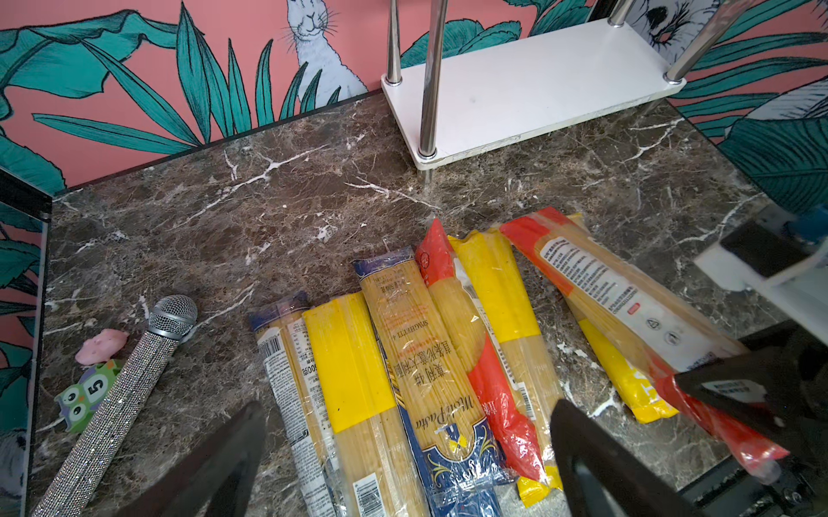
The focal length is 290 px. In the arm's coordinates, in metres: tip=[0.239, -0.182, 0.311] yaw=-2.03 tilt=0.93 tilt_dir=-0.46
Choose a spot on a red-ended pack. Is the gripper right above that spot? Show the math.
Red-ended pack: at (605, 287)
Where the gripper would land: (400, 410)
Gap right in the image ~ 0.193 m
Gap up in the image ~ 0.097 m
Image right, in the arm's axes = (cos(yaw), sin(yaw)) = (cos(-2.03), sin(-2.03)) = (-0.443, -0.896)
Image up, in the arm's axes = (-sin(yaw), cos(yaw)) = (0.896, -0.443)
Move = gap right * image right + gap up * image up = 0.193 * (-0.443, -0.896) + 0.097 * (0.896, -0.443) = (0.001, -0.216) m
Target = tip + move = (0.239, -0.182) + (0.001, -0.216) = (0.240, -0.398) m
Length of the move = sqrt(0.001**2 + (-0.216)**2) = 0.216 m
Lined up (within 0.02 m)? 0.216 >= 0.02, so no
